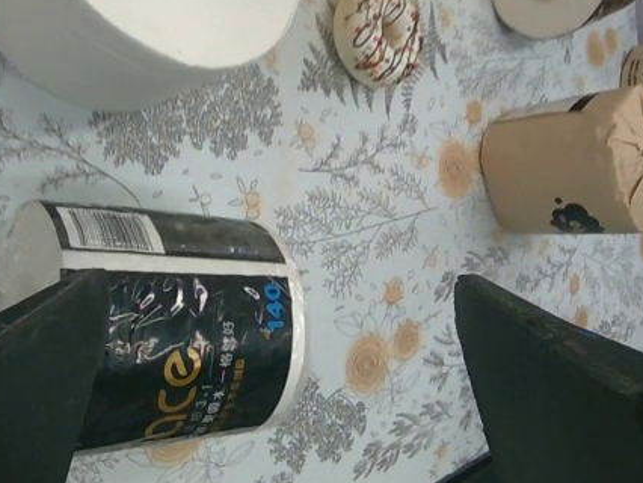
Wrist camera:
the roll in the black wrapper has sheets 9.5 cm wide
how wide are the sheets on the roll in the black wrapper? the sheets are 9.5 cm wide.
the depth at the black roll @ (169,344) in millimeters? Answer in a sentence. It's roughly 211 millimetres from the lens.
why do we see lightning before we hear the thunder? light travels much faster than sound, so the flash reaches us first.
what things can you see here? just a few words wrapped paper rolls, a donut, a white rounded object, a floral tablecloth
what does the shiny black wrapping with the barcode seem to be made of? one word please plastic
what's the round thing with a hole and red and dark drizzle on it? it's a donut, or something made to look like one.
